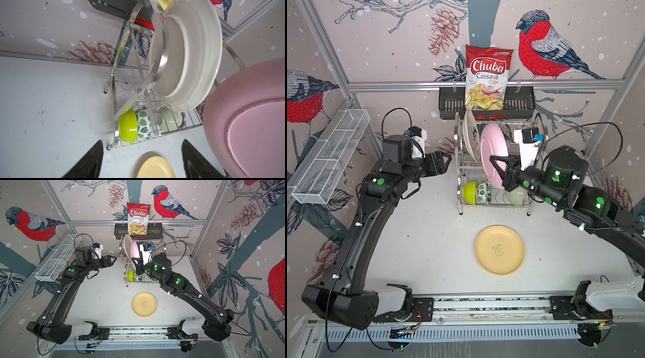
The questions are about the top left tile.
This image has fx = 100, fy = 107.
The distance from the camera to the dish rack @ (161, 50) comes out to 0.133 metres.
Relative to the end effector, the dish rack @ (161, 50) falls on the right.
